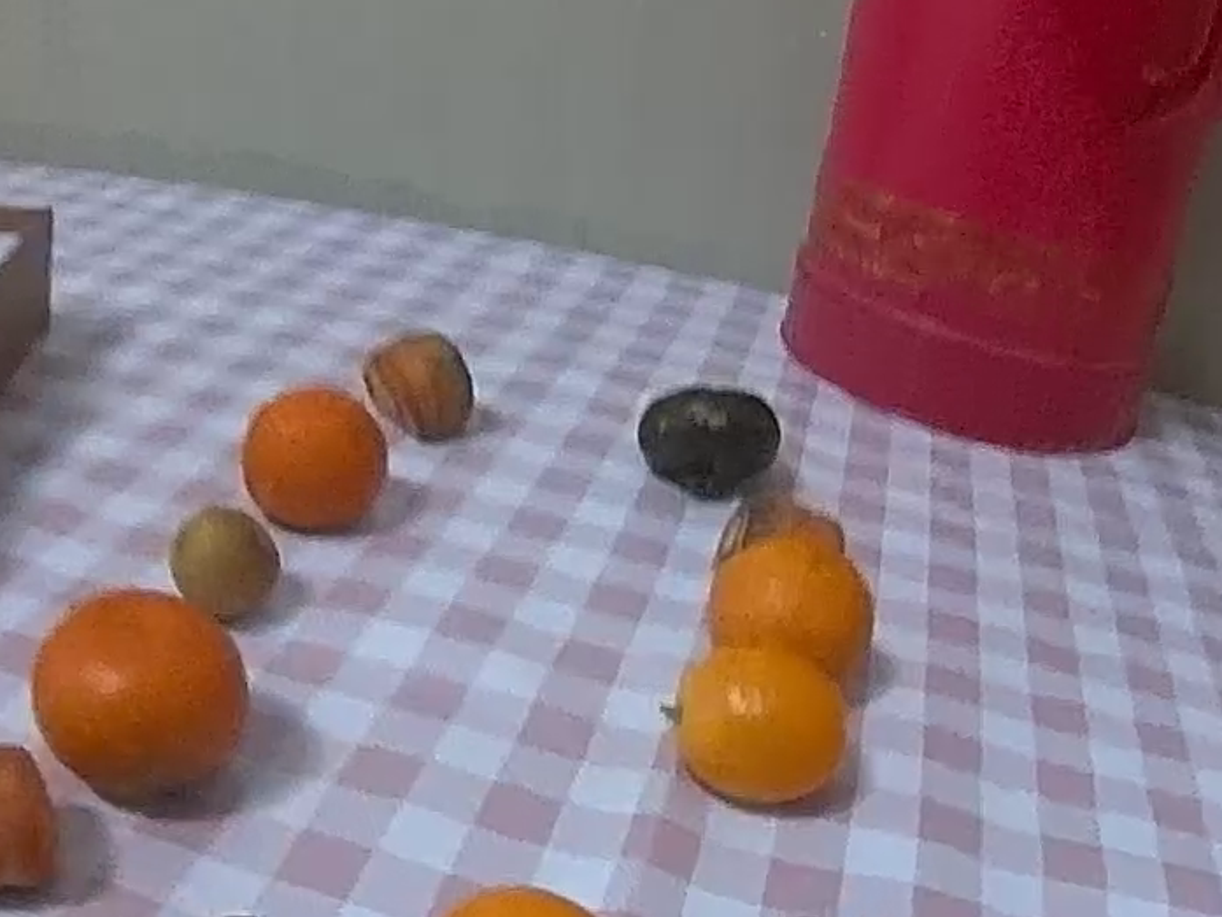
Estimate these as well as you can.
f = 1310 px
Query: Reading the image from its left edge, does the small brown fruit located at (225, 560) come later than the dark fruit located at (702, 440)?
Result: No
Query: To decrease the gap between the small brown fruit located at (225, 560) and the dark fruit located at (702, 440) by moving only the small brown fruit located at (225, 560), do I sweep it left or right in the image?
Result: Right
